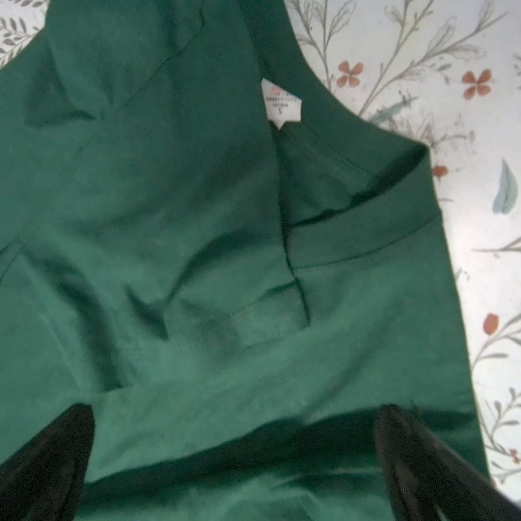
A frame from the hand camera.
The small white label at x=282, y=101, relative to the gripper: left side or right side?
right
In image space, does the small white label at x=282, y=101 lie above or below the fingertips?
above
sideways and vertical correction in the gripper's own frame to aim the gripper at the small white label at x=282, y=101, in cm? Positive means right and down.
(3, -9)
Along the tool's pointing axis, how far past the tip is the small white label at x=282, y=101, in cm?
12
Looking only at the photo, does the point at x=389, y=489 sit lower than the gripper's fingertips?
yes
